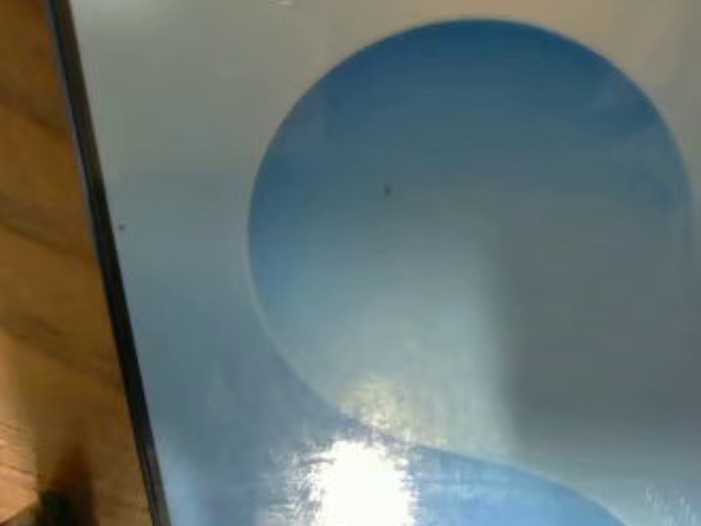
### Please verify whether the lens is less than 5 centimeters from point 519,194. Reply YES or NO.
NO

### What depth does the camera see point 606,92 at, in cm? A rough figure will do. Just the number.
7

### Tell me the distance between the camera and point 570,389. Report lengths in cm. A rough figure will do. Just the number.
8

### closest to cam between point 39,378 and point 646,104?
point 646,104

### Camera distance of point 15,367, in cm? A rough figure will do. Just the number.
9

